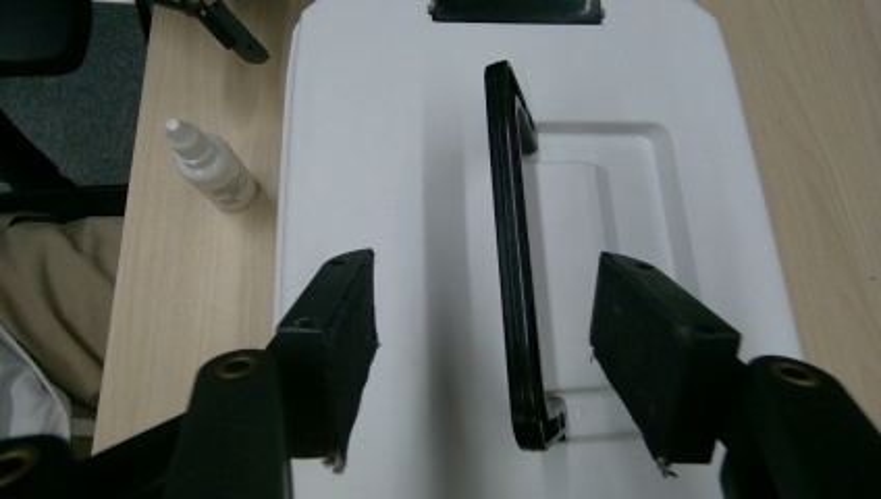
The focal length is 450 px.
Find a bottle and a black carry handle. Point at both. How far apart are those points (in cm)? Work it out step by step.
Bottle: at (212, 169), depth ~ 24.9 cm
Black carry handle: at (510, 150), depth ~ 13.2 cm
Gap in the image plane ~ 14.7 cm
Depth gap = 24.9 - 13.2 = 11.7 cm
Total distance = sqrt(gap in the image plane**2 + depth gap**2) = sqrt(14.7**2 + 11.7**2) = 18.8 cm
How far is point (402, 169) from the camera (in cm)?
15.9
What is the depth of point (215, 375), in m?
0.062
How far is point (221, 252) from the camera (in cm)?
29.3
